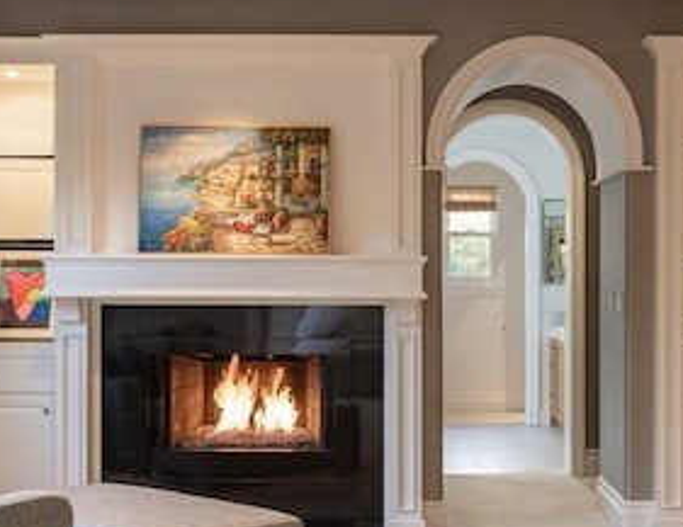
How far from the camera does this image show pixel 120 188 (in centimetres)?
547

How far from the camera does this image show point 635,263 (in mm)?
5471

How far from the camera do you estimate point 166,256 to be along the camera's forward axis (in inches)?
209

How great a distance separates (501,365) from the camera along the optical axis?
10593mm

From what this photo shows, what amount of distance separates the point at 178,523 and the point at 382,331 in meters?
1.90

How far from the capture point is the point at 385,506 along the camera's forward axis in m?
5.34

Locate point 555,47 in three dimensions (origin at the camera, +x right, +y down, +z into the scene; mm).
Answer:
(1016, -1025, 5456)

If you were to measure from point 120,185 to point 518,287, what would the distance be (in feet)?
19.1

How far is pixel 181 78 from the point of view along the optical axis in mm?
5463

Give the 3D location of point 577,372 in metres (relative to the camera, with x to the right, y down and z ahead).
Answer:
(1.51, 0.70, 7.30)

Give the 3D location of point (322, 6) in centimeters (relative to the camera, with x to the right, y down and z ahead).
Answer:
(-9, -121, 545)

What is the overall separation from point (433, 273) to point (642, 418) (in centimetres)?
122

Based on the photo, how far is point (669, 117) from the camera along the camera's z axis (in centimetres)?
538

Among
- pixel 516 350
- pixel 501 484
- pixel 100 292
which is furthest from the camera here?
pixel 516 350

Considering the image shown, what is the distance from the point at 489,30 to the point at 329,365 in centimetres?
175

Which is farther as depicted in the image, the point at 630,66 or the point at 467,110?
the point at 467,110

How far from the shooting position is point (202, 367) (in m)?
5.54

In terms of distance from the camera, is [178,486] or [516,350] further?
[516,350]

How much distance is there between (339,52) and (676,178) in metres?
1.69

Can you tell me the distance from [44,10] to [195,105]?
837mm

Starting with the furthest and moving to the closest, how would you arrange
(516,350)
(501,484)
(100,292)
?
(516,350), (501,484), (100,292)

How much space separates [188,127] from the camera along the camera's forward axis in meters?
5.44

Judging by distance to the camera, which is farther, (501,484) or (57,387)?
(501,484)
